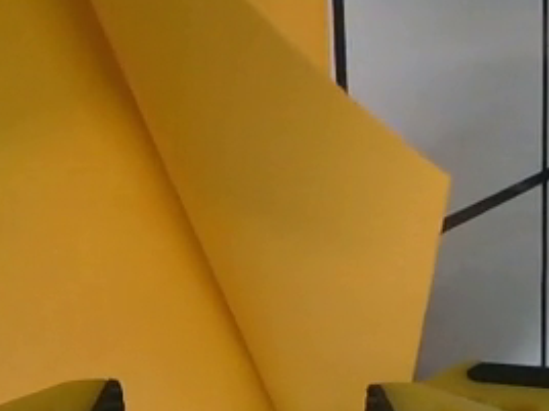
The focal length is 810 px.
Need depth of point (175, 209) from the camera.
1: 9.4 centimeters
2: 14.5 centimeters
3: 22.6 centimeters
4: 35.1 centimeters
Answer: 2
What's the z-distance of point (312, 311) from the camera?
1: 62.8 centimeters
2: 14.6 centimeters
3: 23.7 centimeters
4: 38.6 centimeters
Answer: 2
How far away does point (128, 95) sit from the point where this was shot?
1: 53.2 centimeters
2: 13.4 centimeters
3: 26.6 centimeters
Answer: 2
